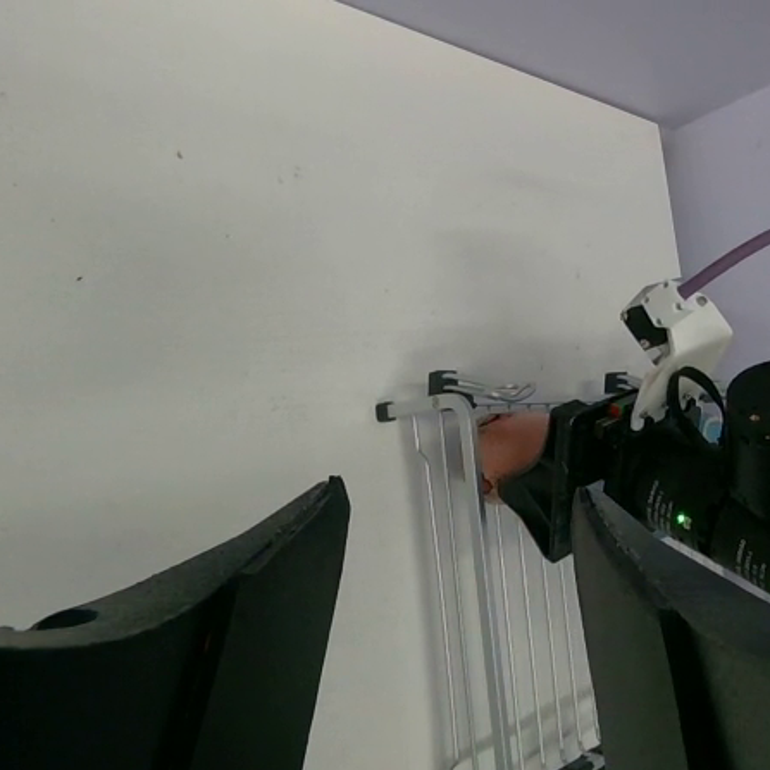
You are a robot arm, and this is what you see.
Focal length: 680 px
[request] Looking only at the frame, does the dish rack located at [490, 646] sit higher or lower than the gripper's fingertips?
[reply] Lower.
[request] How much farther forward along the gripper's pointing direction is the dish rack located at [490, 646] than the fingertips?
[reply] Roughly 86 mm.
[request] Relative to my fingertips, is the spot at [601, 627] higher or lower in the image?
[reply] Lower.
